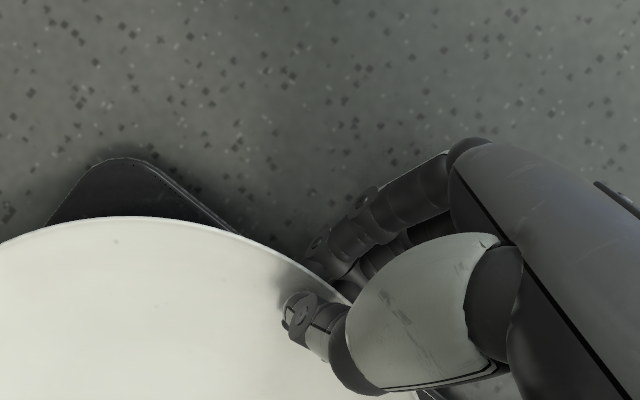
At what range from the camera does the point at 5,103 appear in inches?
7.39

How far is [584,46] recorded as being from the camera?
18.4 centimetres

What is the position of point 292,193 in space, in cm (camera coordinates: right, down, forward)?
(-1.1, -0.3, 19.2)

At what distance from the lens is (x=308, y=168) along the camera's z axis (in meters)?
0.191

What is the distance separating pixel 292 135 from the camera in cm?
18.9

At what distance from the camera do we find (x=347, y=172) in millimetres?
191

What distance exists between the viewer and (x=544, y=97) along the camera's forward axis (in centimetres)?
18.7

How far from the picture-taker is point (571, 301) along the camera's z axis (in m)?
0.061

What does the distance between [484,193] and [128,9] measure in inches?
6.14

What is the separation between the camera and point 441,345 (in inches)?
3.06

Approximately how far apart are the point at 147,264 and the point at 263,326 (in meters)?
0.044

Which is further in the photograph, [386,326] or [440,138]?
[440,138]

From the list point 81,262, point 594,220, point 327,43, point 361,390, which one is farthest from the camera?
point 327,43

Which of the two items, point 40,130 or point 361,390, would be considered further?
point 40,130

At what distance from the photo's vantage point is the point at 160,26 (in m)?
0.184

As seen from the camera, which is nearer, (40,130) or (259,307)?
(259,307)

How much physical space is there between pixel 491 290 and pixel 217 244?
0.098 m

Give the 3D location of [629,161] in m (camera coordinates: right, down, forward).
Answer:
(0.122, -0.015, 0.190)

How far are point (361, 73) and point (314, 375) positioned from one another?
0.369ft

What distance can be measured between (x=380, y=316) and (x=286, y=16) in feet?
0.441

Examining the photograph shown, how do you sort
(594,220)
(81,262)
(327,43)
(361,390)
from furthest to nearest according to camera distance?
(327,43) → (81,262) → (361,390) → (594,220)

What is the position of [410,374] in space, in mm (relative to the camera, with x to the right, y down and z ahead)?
(16, 31, 86)

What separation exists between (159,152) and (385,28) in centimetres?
10.0
